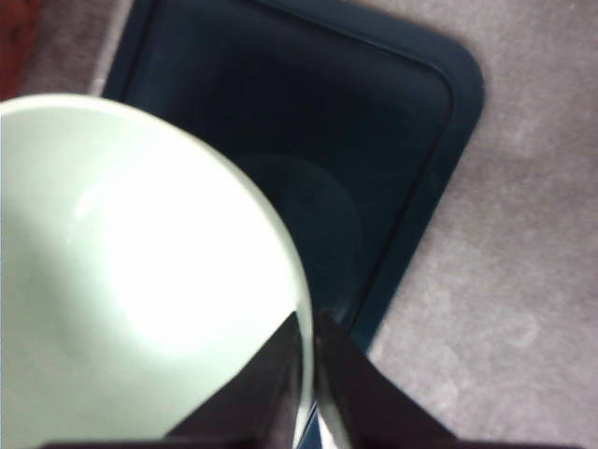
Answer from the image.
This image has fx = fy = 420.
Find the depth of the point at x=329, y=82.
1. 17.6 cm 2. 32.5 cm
1. 17.6 cm
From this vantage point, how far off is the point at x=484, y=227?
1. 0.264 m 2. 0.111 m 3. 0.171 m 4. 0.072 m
3. 0.171 m
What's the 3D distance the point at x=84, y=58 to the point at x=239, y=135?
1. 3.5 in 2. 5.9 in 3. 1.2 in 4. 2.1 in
1. 3.5 in
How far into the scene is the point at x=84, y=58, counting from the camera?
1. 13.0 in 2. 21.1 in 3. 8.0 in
3. 8.0 in
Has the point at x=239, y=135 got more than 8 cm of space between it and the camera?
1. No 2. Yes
2. Yes
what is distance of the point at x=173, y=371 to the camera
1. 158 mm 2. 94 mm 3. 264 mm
1. 158 mm
